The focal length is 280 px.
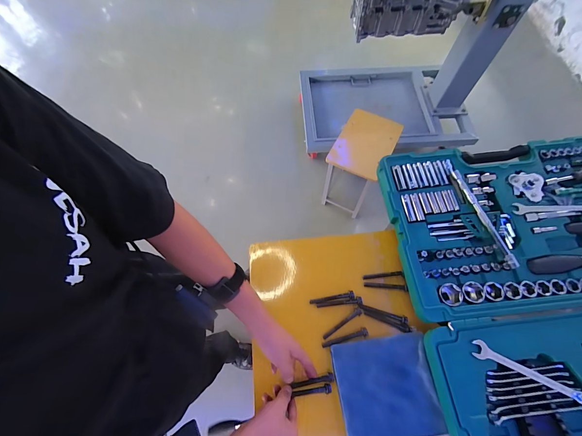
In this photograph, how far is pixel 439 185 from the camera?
62.3 cm

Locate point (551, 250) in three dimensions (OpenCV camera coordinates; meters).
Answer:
(0.520, 0.066, 0.556)

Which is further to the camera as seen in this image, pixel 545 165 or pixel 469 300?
pixel 545 165

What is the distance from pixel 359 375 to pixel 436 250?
289 millimetres

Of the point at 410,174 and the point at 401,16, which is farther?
the point at 401,16

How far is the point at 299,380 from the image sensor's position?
20.41 inches

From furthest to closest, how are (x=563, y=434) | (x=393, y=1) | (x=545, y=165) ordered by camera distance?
(x=393, y=1)
(x=545, y=165)
(x=563, y=434)

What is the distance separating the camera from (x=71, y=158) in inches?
9.60

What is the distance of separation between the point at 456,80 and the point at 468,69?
68 mm

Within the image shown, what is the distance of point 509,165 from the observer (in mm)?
639

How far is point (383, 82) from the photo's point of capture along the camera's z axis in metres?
1.68

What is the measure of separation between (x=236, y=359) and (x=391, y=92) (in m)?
1.65

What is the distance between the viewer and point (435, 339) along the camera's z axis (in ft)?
1.60

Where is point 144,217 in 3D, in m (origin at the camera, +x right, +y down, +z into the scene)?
(-0.174, 0.000, 0.331)

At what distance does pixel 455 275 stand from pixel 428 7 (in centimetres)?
112.4

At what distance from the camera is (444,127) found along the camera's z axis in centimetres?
162.2

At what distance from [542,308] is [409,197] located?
0.30m

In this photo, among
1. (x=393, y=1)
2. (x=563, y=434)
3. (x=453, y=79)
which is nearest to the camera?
(x=563, y=434)

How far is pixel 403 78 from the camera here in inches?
65.56

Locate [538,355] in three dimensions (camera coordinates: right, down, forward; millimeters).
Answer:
(427, 238, 478)

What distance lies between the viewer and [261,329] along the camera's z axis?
442 millimetres

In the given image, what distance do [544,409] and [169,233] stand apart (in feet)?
2.13

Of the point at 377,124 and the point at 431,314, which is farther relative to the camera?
the point at 377,124
